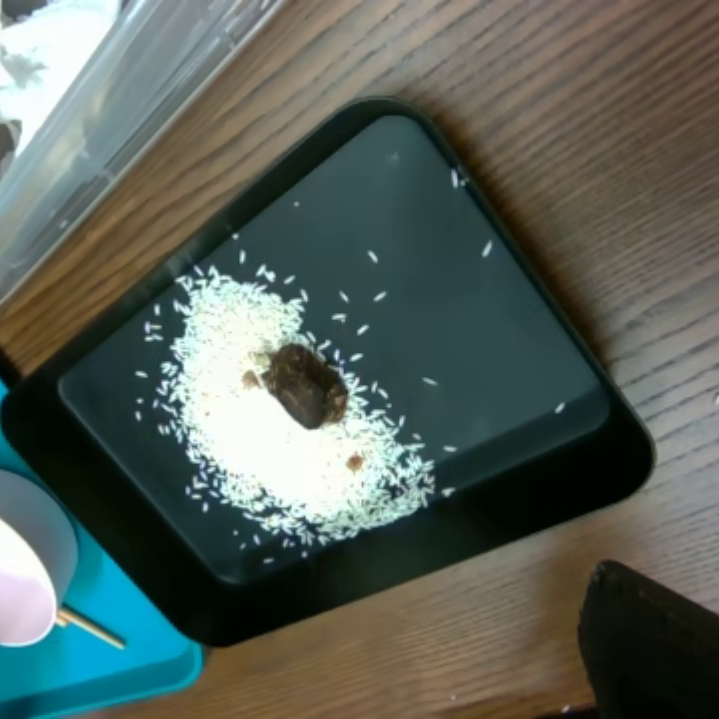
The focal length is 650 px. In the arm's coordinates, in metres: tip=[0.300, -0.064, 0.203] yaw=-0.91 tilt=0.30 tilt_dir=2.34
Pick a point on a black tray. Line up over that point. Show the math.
Black tray: pixel (364, 192)
Spot straight below the gripper: (415, 231)
Gap right in the picture ≈ -0.022 m
Gap up in the picture ≈ 0.014 m
Picture right, in the arm's axes = (cos(yaw), sin(yaw)) = (cos(-0.91), sin(-0.91)) = (0.614, -0.790)
Picture up, in the arm's axes = (-sin(yaw), cos(yaw)) = (0.790, 0.614)
Move = gap right × picture right + gap up × picture up = -0.022 × (0.614, -0.790) + 0.014 × (0.790, 0.614) = (-0.002, 0.026) m
Goal = tip + move = (0.300, -0.064) + (-0.002, 0.026) = (0.298, -0.038) m
Distance to move = √((-0.002)² + 0.026²) = 0.026 m
Lined up before the move (within 0.02 m)? 0.026 ≥ 0.02, so no
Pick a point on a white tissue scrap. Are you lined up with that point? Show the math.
White tissue scrap: pixel (54, 38)
Spot straight below the gripper: (415, 231)
Gap right in the picture ≈ -0.147 m
Gap up in the picture ≈ 0.073 m
Picture right, in the arm's axes = (cos(yaw), sin(yaw)) = (cos(-0.91), sin(-0.91)) = (0.614, -0.790)
Picture up, in the arm's axes = (-sin(yaw), cos(yaw)) = (0.790, 0.614)
Move = gap right × picture right + gap up × picture up = -0.147 × (0.614, -0.790) + 0.073 × (0.790, 0.614) = (-0.033, 0.161) m
Goal = tip + move = (0.300, -0.064) + (-0.033, 0.161) = (0.267, 0.097) m
Distance to move = √((-0.033)² + 0.161²) = 0.164 m
Lined up (within 0.02 m)? 0.164 ≥ 0.02, so no
